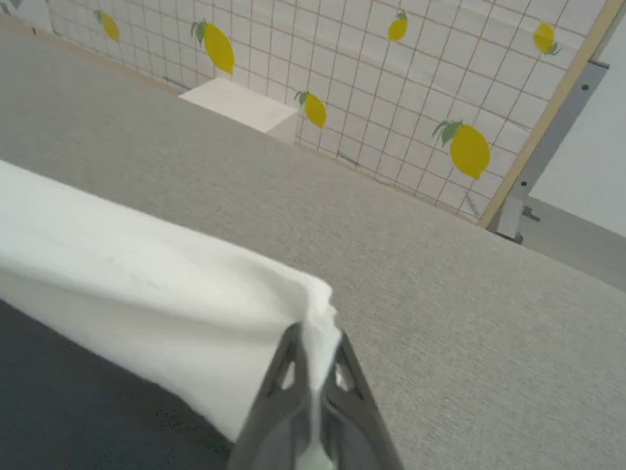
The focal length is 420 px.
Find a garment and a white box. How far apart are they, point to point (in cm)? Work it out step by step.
Garment: pixel (69, 456), depth ≈ 19.3 cm
White box: pixel (250, 108), depth ≈ 91.8 cm
Offset across the image ≈ 49.3 cm
Depth offset = 91.8 − 19.3 = 72.5 cm
Straight-line distance = √(offset across the image² + depth offset²) = √(49.3² + 72.5²) = 87.7 cm
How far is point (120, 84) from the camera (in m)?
0.450
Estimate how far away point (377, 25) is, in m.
0.752
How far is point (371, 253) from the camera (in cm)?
32.9
